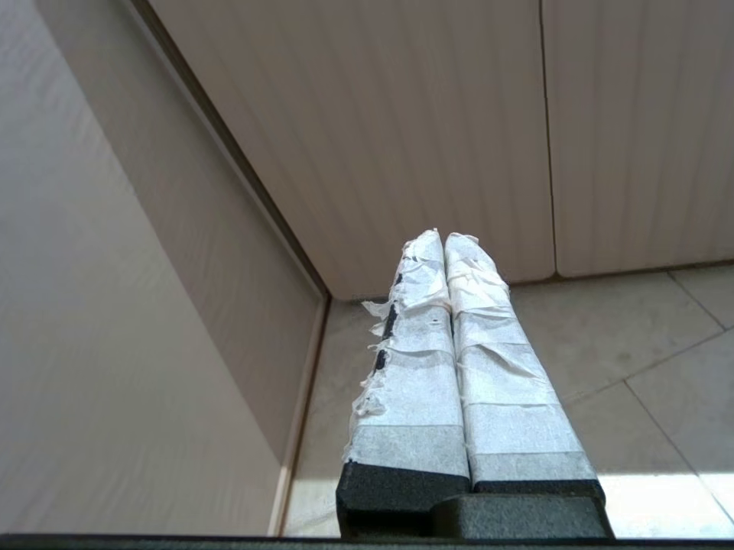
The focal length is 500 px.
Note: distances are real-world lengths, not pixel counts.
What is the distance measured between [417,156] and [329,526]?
1.847ft

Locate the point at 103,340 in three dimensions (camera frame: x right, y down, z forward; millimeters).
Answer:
(-252, 63, 493)

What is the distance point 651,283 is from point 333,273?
556mm

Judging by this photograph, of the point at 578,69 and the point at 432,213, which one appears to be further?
the point at 432,213

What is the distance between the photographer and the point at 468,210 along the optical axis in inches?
29.34

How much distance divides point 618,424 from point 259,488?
1.752 ft

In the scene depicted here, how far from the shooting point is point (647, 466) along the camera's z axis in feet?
2.143

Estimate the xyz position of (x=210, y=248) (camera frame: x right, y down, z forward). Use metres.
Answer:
(-0.205, -0.035, 0.674)

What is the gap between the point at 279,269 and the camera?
2.795ft

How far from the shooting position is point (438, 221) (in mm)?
777

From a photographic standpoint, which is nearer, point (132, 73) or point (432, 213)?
point (132, 73)

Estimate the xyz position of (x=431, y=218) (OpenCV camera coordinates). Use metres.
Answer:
(0.102, -0.088, 0.767)

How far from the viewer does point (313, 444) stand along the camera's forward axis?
0.836m

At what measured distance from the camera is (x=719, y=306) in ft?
2.482

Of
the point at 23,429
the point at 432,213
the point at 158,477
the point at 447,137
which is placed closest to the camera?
the point at 23,429

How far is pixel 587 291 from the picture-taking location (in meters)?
0.849

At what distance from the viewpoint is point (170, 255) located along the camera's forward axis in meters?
0.593

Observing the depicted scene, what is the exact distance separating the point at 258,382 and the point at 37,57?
0.477m

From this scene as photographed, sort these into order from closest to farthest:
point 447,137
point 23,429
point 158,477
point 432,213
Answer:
point 23,429
point 158,477
point 447,137
point 432,213

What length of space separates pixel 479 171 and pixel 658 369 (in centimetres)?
41.3

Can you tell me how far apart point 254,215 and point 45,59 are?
36.7 cm

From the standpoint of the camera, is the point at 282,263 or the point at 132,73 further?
the point at 282,263

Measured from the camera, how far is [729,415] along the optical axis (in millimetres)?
658
